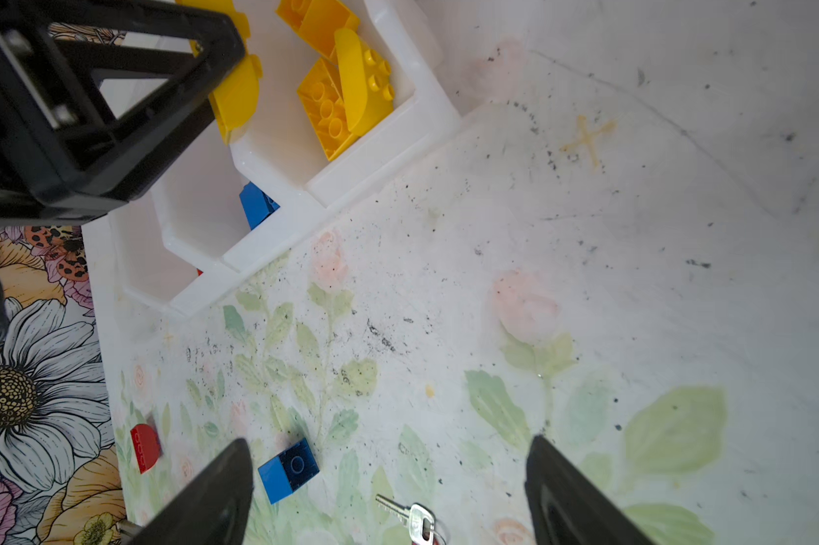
* **dist the blue lego brick near (257, 203) to the small blue two-stud plastic brick near (290, 468):** 0.220 metres
* **width (the small blue two-stud plastic brick near (290, 468)):** 0.031 metres
